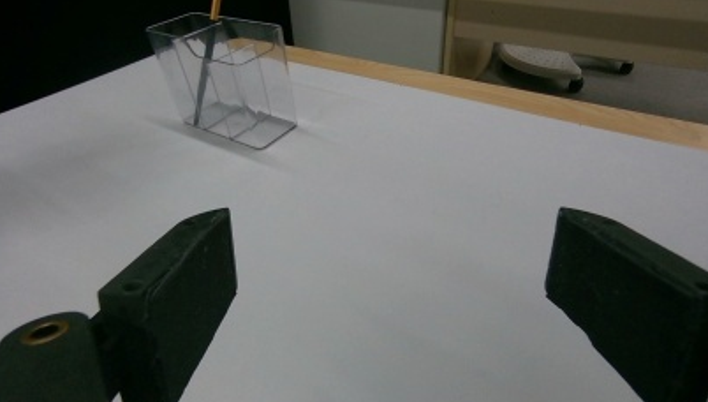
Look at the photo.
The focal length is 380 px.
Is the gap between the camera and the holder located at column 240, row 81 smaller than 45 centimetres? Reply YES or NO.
YES.
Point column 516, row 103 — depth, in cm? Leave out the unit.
45.4
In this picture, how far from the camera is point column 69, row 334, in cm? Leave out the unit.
5.9
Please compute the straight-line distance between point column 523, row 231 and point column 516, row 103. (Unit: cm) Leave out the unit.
24.2
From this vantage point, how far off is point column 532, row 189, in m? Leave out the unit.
0.304
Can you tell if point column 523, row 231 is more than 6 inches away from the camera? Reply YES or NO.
YES.
